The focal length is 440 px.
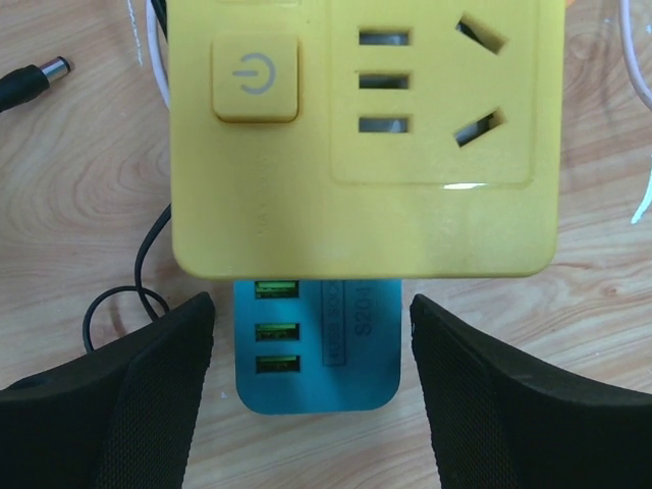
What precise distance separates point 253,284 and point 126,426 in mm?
52

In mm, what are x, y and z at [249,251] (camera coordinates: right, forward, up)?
(-11, 65, -1)

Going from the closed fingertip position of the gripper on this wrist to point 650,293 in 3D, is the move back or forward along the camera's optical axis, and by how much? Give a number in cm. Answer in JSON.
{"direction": "forward", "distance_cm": 2.4}

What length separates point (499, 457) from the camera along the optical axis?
0.244ft

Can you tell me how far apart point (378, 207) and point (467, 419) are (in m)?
0.052

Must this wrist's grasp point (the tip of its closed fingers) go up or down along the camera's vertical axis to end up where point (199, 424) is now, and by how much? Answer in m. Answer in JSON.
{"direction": "down", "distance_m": 0.044}

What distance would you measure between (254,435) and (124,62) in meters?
0.136

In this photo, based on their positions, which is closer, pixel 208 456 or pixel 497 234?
pixel 497 234

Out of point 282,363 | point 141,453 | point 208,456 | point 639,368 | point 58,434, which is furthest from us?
point 639,368

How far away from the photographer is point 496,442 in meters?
0.076

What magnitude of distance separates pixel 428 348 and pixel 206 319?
0.068m

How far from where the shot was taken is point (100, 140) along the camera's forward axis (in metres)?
0.144

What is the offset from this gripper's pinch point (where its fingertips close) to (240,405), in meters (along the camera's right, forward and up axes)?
(-0.024, 0.006, -0.037)

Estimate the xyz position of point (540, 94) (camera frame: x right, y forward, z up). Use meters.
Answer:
(0.032, 0.067, 0.022)

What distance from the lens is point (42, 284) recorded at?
14.4 centimetres

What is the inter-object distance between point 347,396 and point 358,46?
0.319 ft

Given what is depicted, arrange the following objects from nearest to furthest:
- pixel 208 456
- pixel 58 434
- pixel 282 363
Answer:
pixel 58 434 < pixel 282 363 < pixel 208 456

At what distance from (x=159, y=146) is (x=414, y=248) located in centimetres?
11.1

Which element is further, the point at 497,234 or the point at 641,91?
the point at 641,91

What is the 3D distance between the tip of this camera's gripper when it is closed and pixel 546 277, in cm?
9.1

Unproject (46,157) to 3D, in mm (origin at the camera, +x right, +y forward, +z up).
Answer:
(-93, 142, 29)

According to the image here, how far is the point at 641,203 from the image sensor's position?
0.560 ft

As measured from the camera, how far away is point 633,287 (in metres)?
0.172

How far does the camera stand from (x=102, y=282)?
0.481 ft

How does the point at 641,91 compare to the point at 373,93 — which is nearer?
the point at 373,93

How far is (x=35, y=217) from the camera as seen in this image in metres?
0.143

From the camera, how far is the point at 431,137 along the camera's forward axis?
2.59 inches
